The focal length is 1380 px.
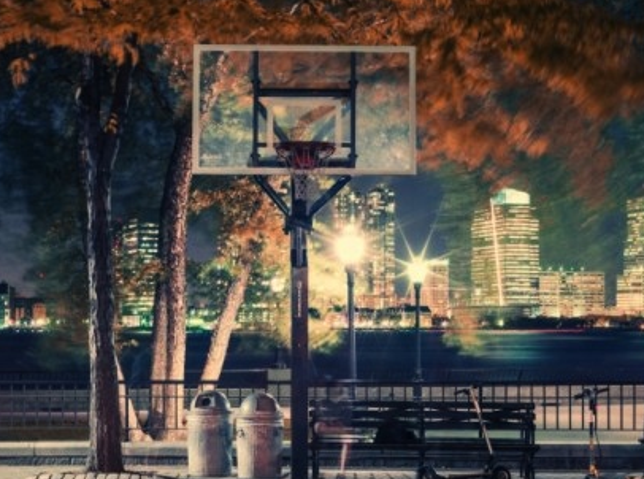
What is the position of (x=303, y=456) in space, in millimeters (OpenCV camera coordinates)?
(-194, 2307, 14631)

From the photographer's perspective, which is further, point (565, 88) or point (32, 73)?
point (32, 73)

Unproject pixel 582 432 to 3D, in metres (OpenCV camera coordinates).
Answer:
(4.74, 3.50, 25.06)

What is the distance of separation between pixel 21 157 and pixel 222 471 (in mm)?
13089

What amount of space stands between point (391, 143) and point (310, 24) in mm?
1957

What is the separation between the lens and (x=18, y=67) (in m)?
19.7

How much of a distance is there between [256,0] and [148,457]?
22.5ft

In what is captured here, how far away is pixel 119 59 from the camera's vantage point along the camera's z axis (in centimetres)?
1748

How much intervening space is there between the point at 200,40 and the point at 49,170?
11746 millimetres

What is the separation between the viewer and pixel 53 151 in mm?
28570

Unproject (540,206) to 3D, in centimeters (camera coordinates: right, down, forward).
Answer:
(323, -48, 2049)

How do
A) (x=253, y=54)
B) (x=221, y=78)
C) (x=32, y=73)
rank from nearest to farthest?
(x=253, y=54) < (x=221, y=78) < (x=32, y=73)

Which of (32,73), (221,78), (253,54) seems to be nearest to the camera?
(253,54)

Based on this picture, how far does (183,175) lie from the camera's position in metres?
23.4

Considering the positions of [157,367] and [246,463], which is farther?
[157,367]

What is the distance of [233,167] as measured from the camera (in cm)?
1616

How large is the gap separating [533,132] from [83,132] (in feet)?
19.7

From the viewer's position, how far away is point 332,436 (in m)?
17.2

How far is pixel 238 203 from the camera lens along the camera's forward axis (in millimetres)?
26140

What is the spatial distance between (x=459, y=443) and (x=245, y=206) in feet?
33.6

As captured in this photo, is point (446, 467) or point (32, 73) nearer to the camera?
point (446, 467)

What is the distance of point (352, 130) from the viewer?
16.2 metres

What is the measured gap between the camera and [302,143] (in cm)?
1557
